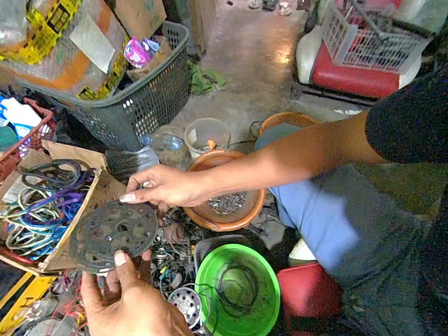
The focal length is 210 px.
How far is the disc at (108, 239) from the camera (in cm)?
30.3
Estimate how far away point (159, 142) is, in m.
0.800
